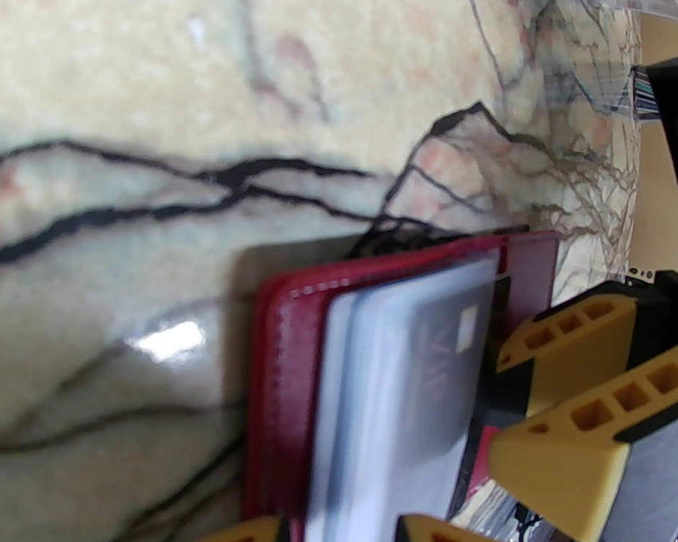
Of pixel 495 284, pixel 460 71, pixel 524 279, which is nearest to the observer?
pixel 460 71

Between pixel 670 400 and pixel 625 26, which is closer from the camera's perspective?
pixel 670 400

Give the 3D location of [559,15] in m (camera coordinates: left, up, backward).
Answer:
(-0.096, 0.113, -0.177)

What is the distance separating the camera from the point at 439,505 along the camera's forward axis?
0.452 ft

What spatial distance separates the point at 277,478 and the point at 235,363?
2.4cm

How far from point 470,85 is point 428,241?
0.148 feet

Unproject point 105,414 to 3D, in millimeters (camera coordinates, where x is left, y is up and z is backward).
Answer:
(32, -20, -60)

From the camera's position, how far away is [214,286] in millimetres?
72

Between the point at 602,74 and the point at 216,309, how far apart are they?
298 millimetres

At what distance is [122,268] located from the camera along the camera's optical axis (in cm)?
5.9

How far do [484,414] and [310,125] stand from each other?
0.351ft

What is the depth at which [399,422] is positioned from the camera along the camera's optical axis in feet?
0.338

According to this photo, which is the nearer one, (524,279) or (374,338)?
(374,338)

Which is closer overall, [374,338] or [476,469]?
[374,338]

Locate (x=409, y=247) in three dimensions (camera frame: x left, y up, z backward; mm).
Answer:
(-16, 5, -112)

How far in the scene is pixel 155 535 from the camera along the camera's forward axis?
70 mm

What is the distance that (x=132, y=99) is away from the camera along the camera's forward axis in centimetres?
5.5

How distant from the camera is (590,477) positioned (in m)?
0.096

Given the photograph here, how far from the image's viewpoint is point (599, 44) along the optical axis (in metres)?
0.248

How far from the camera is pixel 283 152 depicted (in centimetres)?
7.7

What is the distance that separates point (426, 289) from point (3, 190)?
0.259ft

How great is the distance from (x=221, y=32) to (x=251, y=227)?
0.099 ft

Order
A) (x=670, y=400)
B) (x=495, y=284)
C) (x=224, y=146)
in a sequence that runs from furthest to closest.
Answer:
(x=495, y=284), (x=670, y=400), (x=224, y=146)
